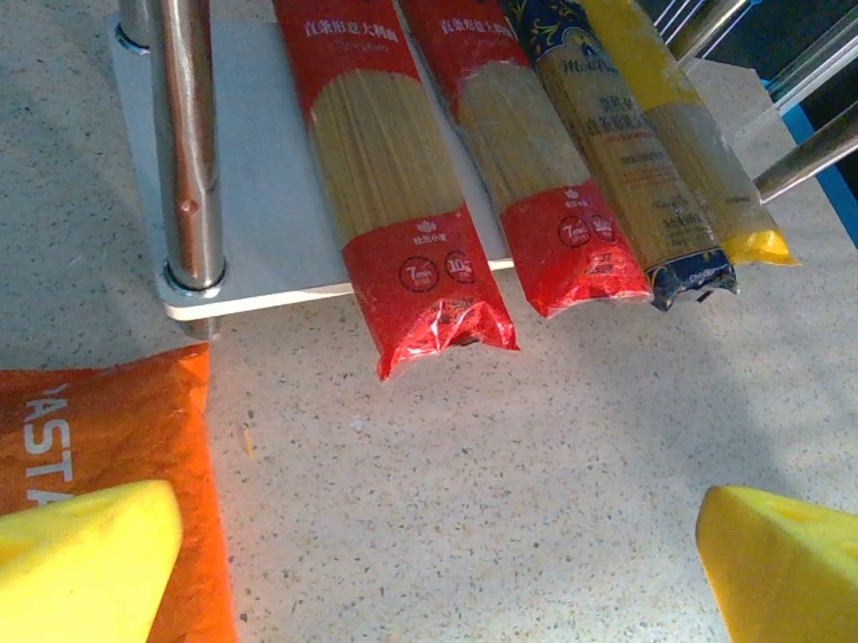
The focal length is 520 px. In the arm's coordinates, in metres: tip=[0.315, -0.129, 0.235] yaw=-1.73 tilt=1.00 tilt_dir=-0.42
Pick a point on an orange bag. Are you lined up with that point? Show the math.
Orange bag: at (82, 432)
Where the gripper would land, going straight down: (281, 561)
Error right in the picture ≈ -0.099 m
Error up in the picture ≈ 0.046 m
Picture right, in the arm's axes = (cos(yaw), sin(yaw)) = (cos(-1.73), sin(-1.73)) = (-0.159, -0.987)
Picture up, in the arm's axes = (-sin(yaw), cos(yaw)) = (0.987, -0.159)
Move = error right × picture right + error up × picture up = -0.099 × (-0.159, -0.987) + 0.046 × (0.987, -0.159) = (0.061, 0.090) m
Goal = tip + move = (0.315, -0.129) + (0.061, 0.090) = (0.376, -0.039) m
Distance to move = √(0.061² + 0.090²) = 0.109 m
Lined up (within 0.02 m)? 0.109 ≥ 0.02, so no
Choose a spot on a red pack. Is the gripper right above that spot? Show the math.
Red pack: at (573, 257)
Where the gripper would land, going straight down: (281, 561)
Error right in the picture ≈ 0.136 m
Error up in the picture ≈ 0.167 m
Picture right, in the arm's axes = (cos(yaw), sin(yaw)) = (cos(-1.73), sin(-1.73)) = (-0.159, -0.987)
Picture up, in the arm's axes = (-sin(yaw), cos(yaw)) = (0.987, -0.159)
Move = error right × picture right + error up × picture up = 0.136 × (-0.159, -0.987) + 0.167 × (0.987, -0.159) = (0.143, -0.161) m
Goal = tip + move = (0.315, -0.129) + (0.143, -0.161) = (0.458, -0.290) m
Distance to move = √(0.143² + (-0.161)²) = 0.215 m
Lined up (within 0.02 m)? 0.215 ≥ 0.02, so no
